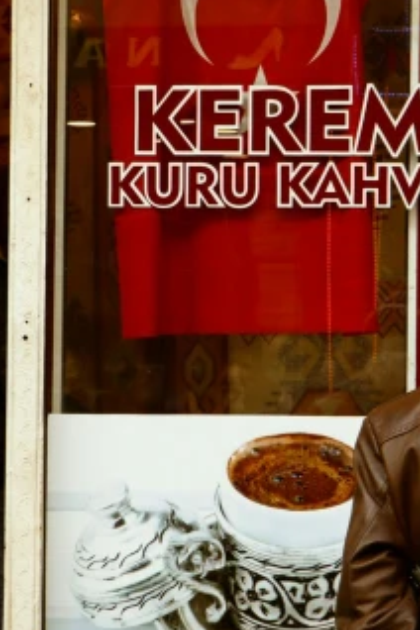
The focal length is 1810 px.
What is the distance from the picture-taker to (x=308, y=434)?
5169 mm

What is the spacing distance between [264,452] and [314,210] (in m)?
0.70

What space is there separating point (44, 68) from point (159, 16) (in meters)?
0.38

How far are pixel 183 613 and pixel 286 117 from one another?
4.70 ft

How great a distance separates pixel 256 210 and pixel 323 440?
2.23 feet

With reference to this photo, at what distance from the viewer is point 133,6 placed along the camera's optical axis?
5197 millimetres

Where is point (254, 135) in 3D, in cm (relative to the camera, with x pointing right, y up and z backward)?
(13, 51, -518)

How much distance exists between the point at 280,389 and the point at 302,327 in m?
0.19

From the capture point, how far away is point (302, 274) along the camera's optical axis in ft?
17.0

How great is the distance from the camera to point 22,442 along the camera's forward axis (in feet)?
16.5

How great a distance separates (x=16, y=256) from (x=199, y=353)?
0.59 metres

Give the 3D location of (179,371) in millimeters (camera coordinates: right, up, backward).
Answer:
(-88, -160, -5168)

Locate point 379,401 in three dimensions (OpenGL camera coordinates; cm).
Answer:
(48, -25, -521)

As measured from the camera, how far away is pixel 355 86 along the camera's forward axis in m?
5.19

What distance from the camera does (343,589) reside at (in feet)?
11.8

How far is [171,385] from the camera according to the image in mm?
5169

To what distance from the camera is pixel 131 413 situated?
16.9ft

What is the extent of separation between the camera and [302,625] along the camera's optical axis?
511 cm
